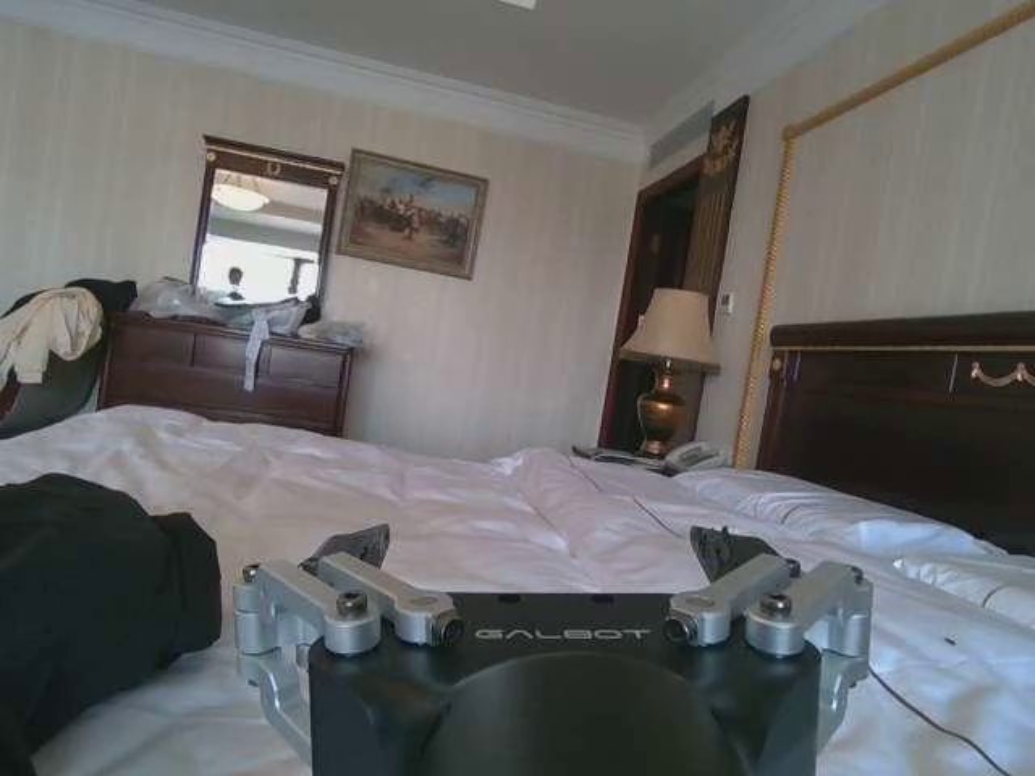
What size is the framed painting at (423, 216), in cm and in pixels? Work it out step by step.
Physical size ≈ 79.5 cm
Opposite edges: (345, 201), (478, 227)
Size in the image = sqrt((478 - 345)^2 + (227 - 201)^2) = 136 px
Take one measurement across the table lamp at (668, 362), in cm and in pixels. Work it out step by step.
Physical size ≈ 60.1 cm
Opposite edges: (658, 290), (678, 427)
Size in the image = sqrt((678 - 658)^2 + (427 - 290)^2) = 138 px
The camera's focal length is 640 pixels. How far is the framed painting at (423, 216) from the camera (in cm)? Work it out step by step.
Distance from the camera = focal length * physical size / size in the image = 640 * 79.5 / 136 = 374.1 cm
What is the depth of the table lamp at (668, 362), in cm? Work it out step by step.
Distance from the camera = focal length * physical size / size in the image = 640 * 60.1 / 138 = 278.7 cm
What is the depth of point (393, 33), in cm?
328.1
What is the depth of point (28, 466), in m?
1.016
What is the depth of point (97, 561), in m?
0.420
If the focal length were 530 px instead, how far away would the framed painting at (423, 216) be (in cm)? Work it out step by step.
Distance from the camera = focal length * physical size / size in the image = 530 * 79.5 / 136 = 309.8 cm
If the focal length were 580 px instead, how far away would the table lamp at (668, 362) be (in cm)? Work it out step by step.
Distance from the camera = focal length * physical size / size in the image = 580 * 60.1 / 138 = 252.6 cm
